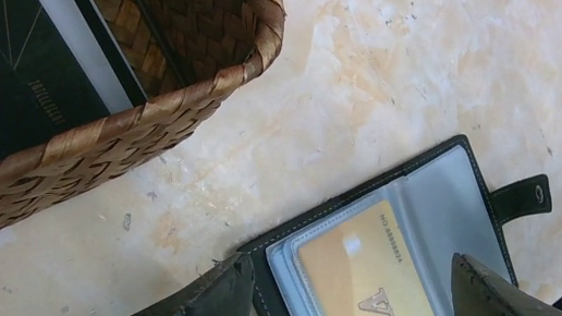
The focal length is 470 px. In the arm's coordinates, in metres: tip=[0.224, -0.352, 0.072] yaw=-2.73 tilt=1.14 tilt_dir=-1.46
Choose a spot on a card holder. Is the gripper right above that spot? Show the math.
Card holder: pixel (402, 187)
Spot straight below the gripper: (282, 270)
Offset right in the picture ≈ 0.063 m
Offset up in the picture ≈ 0.042 m
Picture right, in the arm's axes = (cos(yaw), sin(yaw)) = (cos(-2.73), sin(-2.73)) = (-0.916, -0.400)
Picture up, in the arm's axes = (-sin(yaw), cos(yaw)) = (0.400, -0.916)
Move = offset right × picture right + offset up × picture up = 0.063 × (-0.916, -0.400) + 0.042 × (0.400, -0.916) = (-0.041, -0.064) m
New position = tip + move = (0.224, -0.352) + (-0.041, -0.064) = (0.183, -0.416) m
Distance to move = √((-0.041)² + (-0.064)²) = 0.076 m
Lined up (within 0.02 m)? 0.076 ≥ 0.02, so no
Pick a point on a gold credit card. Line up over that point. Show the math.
Gold credit card: pixel (357, 262)
Spot straight below the gripper: (282, 270)
Offset right in the picture ≈ 0.036 m
Offset up in the picture ≈ 0.005 m
Picture right, in the arm's axes = (cos(yaw), sin(yaw)) = (cos(-2.73), sin(-2.73)) = (-0.916, -0.400)
Picture up, in the arm's axes = (-sin(yaw), cos(yaw)) = (0.400, -0.916)
Move = offset right × picture right + offset up × picture up = 0.036 × (-0.916, -0.400) + 0.005 × (0.400, -0.916) = (-0.031, -0.019) m
New position = tip + move = (0.224, -0.352) + (-0.031, -0.019) = (0.193, -0.371) m
Distance to move = √((-0.031)² + (-0.019)²) = 0.036 m
Already lined up (within 0.02 m)? 0.036 ≥ 0.02, so no
